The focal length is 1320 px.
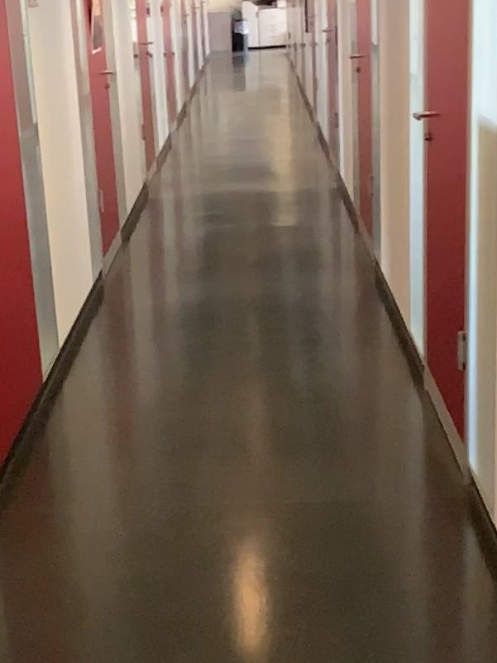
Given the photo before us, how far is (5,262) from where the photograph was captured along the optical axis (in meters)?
4.61

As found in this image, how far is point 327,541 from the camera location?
3779 mm

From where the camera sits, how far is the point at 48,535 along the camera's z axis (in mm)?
3908

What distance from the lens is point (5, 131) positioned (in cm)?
465

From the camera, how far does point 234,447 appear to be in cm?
454

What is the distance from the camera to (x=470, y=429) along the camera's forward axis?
4.10 meters

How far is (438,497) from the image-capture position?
405cm
